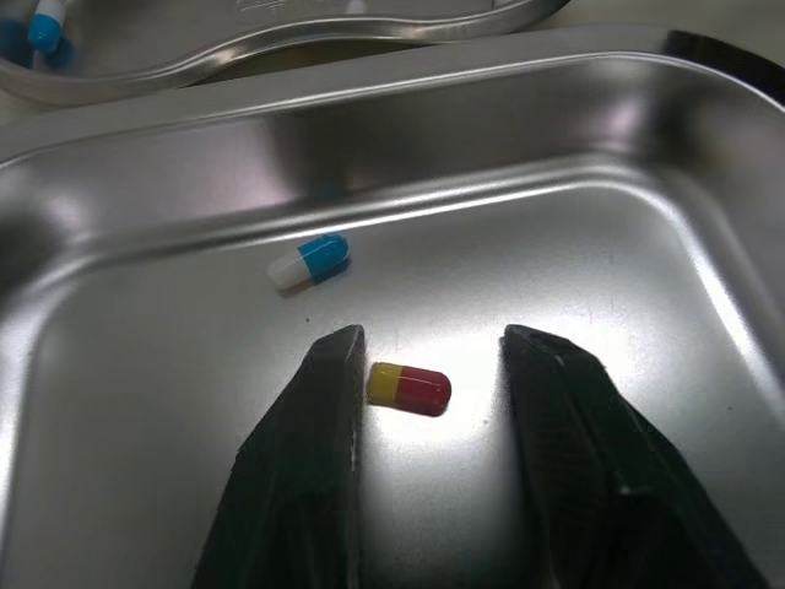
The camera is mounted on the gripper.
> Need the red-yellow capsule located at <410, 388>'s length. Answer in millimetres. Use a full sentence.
The overall length of the red-yellow capsule located at <410, 388> works out to 17 millimetres.
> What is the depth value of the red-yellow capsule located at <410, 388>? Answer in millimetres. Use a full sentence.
The red-yellow capsule located at <410, 388> has a depth from the camera of 98 millimetres.
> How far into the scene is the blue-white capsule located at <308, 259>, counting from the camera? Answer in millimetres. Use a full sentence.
The z-distance from the camera to the blue-white capsule located at <308, 259> is 108 millimetres.
